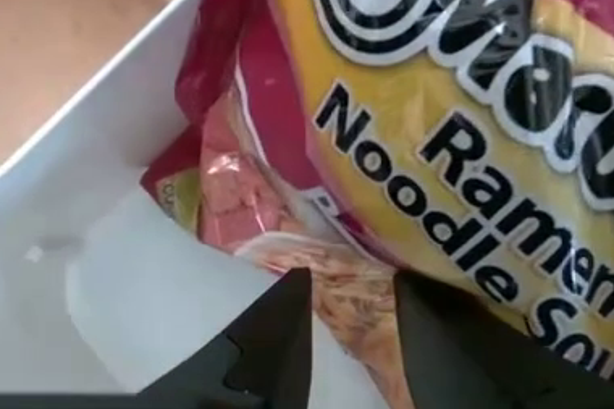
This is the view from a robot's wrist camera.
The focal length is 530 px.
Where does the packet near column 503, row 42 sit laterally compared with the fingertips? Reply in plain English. Seen from the wrist camera, the packet near column 503, row 42 is offset from the fingertips by 0.014 meters to the right.
